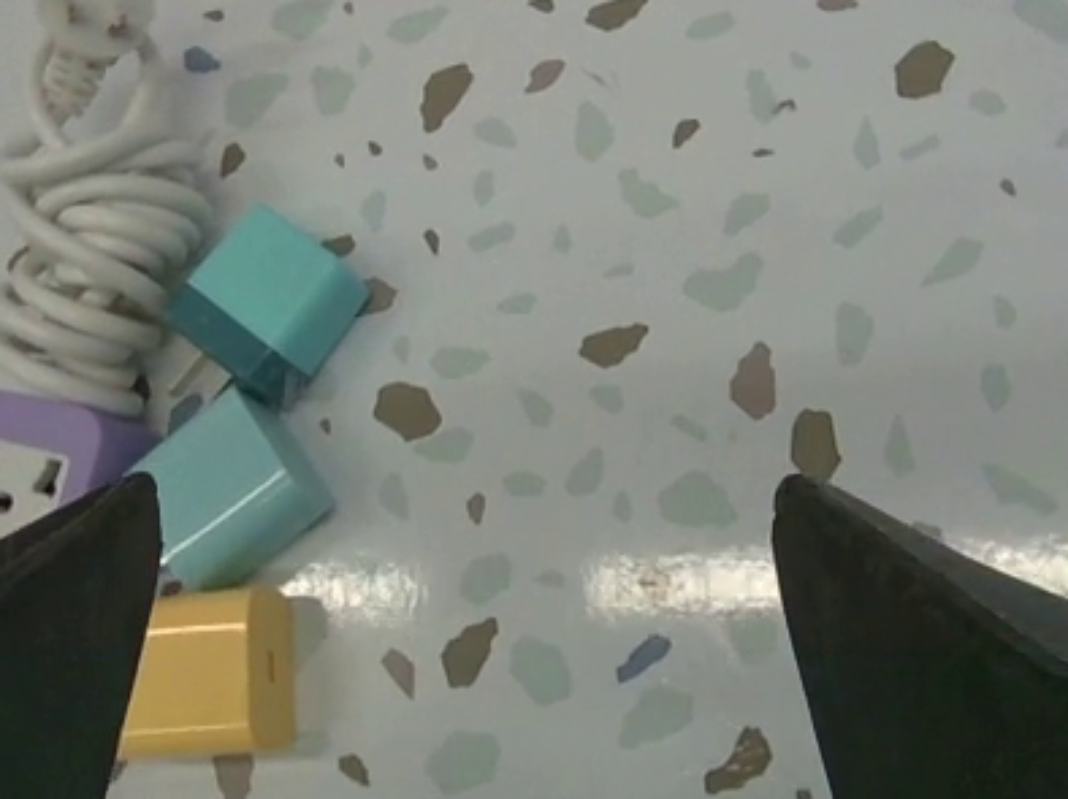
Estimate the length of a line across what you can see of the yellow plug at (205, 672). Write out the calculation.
Physical span ≈ 4.0 cm
Edges: (203, 595), (208, 755)
Span in the image = sqrt((208 - 203)^2 + (755 - 595)^2) = 160 px
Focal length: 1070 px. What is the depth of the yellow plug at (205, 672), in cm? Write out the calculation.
Distance = focal length * physical span / span in the image = 1070 * 4.0 / 160 = 26.8 cm
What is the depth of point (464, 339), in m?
0.31
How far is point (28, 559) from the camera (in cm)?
11.1
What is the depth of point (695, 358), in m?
0.29
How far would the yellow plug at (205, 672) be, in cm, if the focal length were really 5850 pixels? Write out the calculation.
Distance = focal length * physical span / span in the image = 5850 * 4.0 / 160 = 146.2 cm
